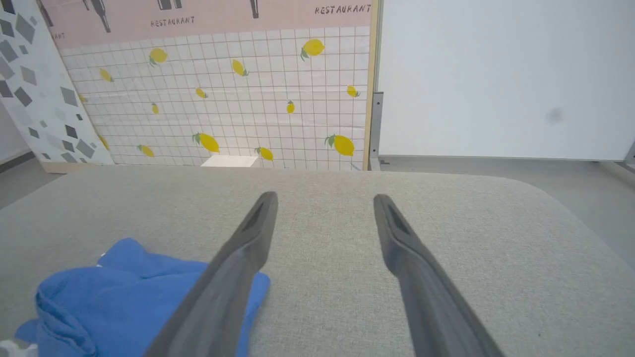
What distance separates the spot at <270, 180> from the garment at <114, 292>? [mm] Around 260 mm, point to point.
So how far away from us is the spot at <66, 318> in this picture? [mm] The spot at <66, 318> sits about 196 mm away.
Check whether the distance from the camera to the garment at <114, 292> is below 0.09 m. no
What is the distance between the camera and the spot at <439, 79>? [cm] I'd say 86.6 cm.
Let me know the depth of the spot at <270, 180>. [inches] The depth is 17.1 in.
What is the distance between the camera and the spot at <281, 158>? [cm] It's roughly 96.8 cm from the lens.
